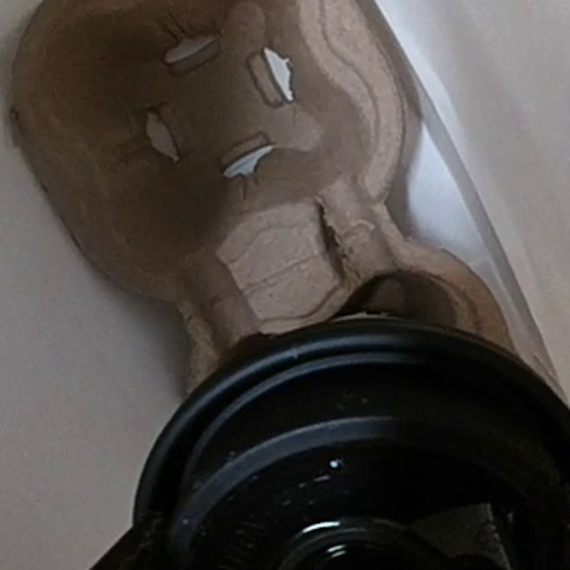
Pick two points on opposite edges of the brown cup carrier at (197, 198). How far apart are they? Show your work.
Physical size ~ 13.7 cm
Edge pixels: (84, 252), (405, 101)
Size in the image = sqrt((405 - 84)**2 + (252 - 101)**2) = 355 px
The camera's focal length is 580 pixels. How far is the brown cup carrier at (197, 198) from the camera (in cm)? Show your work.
Depth = focal length * physical size / size in the image = 580 * 13.7 / 355 = 22.4 cm
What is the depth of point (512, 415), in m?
0.087
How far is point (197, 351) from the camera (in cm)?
20.9
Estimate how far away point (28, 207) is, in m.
0.188
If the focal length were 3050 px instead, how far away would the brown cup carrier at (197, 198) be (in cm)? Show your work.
Depth = focal length * physical size / size in the image = 3050 * 13.7 / 355 = 117.7 cm
